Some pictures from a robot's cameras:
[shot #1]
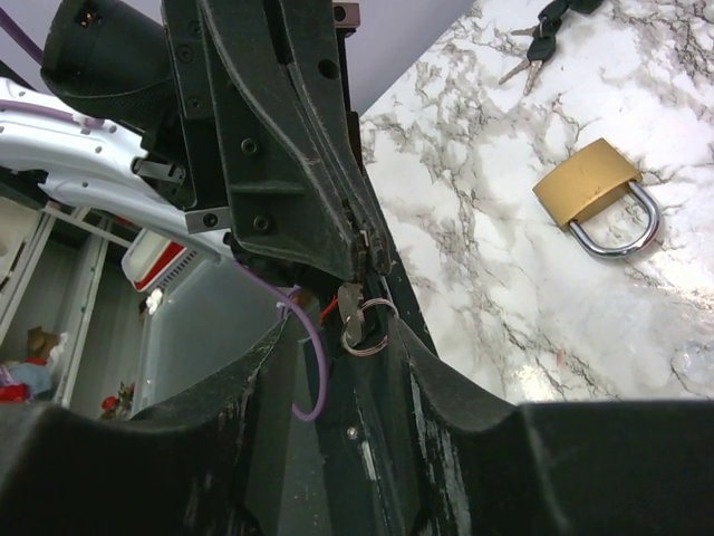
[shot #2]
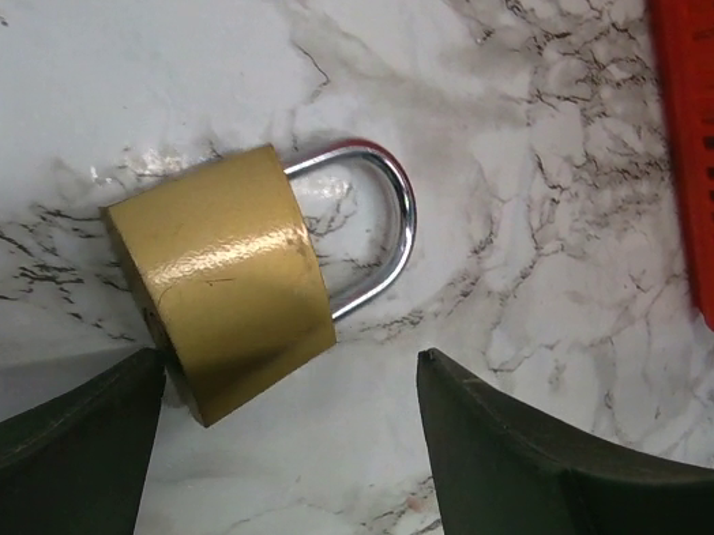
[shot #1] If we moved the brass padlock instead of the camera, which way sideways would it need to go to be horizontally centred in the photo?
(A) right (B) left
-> B
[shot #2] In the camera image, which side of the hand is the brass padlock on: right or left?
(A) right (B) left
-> B
